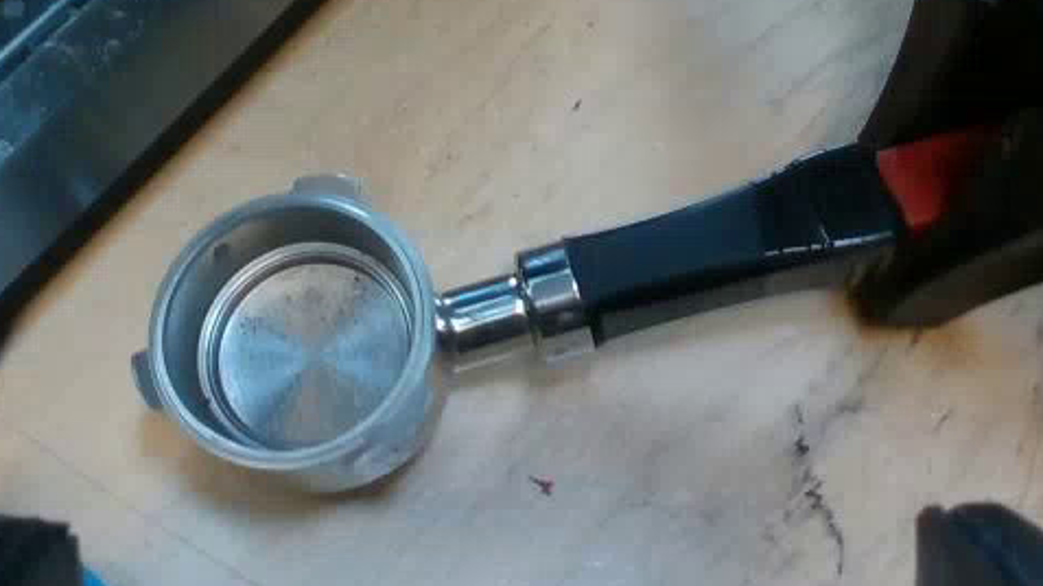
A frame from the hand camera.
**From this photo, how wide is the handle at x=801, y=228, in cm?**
Just about 2.4 centimeters.

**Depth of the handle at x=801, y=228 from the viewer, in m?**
Close to 0.288 meters.

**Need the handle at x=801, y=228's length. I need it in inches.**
I make the handle at x=801, y=228 about 2.7 inches.

